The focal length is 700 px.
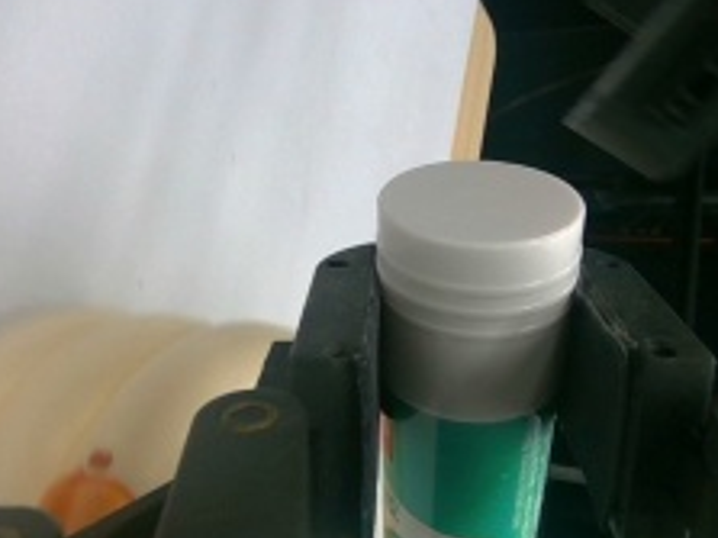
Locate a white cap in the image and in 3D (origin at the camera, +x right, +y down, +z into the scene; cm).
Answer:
(478, 223), at (1.5, -0.6, 8.6)

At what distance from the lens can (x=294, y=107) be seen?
336 millimetres

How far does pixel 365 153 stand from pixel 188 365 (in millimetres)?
251

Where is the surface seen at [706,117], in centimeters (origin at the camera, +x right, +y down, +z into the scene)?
(6.5, -2.9, 12.7)

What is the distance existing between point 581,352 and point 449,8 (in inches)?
17.33

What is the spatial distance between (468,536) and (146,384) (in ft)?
0.282

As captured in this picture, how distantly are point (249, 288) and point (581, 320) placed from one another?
0.782 feet

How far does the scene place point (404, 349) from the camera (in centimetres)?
9.2

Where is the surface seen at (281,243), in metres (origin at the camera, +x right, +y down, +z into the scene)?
(-0.036, -0.012, 0.333)

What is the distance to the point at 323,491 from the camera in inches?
3.16

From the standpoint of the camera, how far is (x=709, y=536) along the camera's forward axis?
7.1 cm

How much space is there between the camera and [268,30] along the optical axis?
31.7 centimetres

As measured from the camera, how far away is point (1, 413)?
0.171m

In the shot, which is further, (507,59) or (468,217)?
(507,59)

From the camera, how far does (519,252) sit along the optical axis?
8.2cm

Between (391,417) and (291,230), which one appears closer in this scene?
(391,417)

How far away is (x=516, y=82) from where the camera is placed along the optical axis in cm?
142.2

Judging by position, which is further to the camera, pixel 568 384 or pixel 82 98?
pixel 82 98
